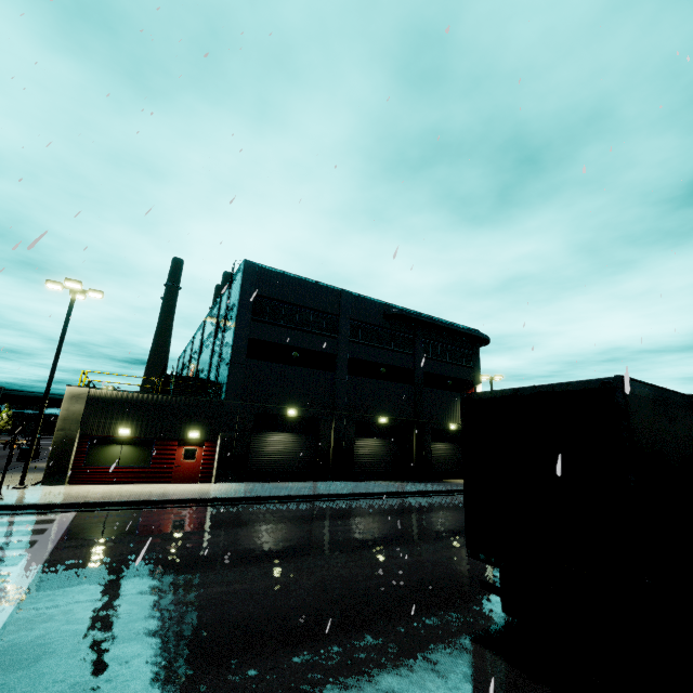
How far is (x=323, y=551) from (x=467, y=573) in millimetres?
3865

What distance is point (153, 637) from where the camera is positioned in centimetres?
531

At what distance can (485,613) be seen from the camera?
6.63m

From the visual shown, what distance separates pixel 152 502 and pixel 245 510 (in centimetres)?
388

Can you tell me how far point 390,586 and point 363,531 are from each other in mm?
4885

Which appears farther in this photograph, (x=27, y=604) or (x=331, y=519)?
(x=331, y=519)

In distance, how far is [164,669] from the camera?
459 centimetres

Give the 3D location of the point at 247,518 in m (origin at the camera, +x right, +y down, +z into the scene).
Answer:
(-3.85, 6.67, 13.46)

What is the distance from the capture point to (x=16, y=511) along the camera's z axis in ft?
40.5

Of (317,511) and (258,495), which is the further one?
(258,495)

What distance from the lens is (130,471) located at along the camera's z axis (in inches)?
744

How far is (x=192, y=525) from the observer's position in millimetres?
11922

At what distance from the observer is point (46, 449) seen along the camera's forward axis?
157ft

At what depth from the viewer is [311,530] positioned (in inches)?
479

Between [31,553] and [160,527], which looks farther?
[160,527]

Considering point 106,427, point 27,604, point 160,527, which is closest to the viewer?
point 27,604

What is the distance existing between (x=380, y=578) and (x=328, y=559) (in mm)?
1737

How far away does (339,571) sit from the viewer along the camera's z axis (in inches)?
331

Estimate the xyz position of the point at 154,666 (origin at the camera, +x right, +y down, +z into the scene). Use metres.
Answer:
(-2.58, 4.29, 4.64)

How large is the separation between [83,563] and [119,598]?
8.13 ft

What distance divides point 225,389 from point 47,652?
58.6 ft

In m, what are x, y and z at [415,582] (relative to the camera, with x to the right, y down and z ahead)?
(1.58, 5.43, 7.98)

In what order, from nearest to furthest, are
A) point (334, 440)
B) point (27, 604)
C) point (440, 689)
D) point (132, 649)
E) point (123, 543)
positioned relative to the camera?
point (440, 689)
point (132, 649)
point (27, 604)
point (123, 543)
point (334, 440)
